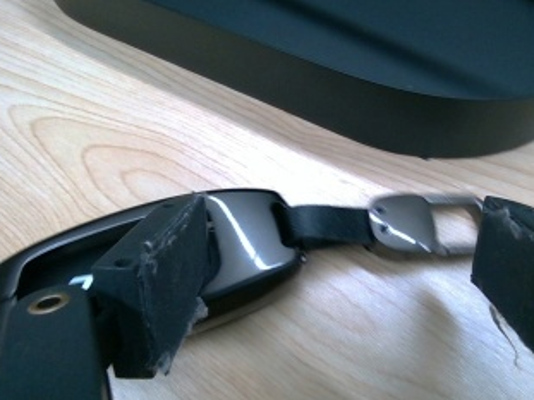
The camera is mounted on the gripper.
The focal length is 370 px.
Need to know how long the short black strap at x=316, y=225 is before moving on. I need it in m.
I'd say 0.03 metres.
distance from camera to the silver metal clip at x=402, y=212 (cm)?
Somewhere near 12 centimetres.
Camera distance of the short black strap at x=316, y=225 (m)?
It's about 0.11 metres away.
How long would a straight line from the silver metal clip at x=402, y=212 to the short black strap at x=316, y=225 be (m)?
The distance is about 0.03 metres.
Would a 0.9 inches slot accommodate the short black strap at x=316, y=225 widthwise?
yes
